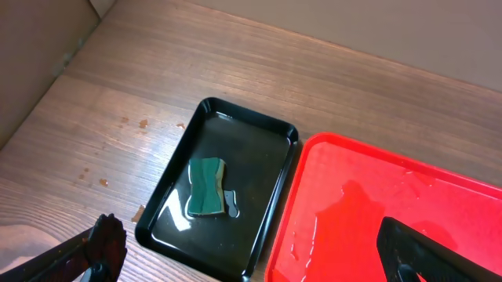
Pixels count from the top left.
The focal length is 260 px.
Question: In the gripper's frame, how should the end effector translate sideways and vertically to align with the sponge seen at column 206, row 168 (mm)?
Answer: left by 74 mm, then down by 155 mm

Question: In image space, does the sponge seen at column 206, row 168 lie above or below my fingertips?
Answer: above

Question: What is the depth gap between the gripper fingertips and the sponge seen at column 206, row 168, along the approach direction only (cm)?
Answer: 29.0 cm

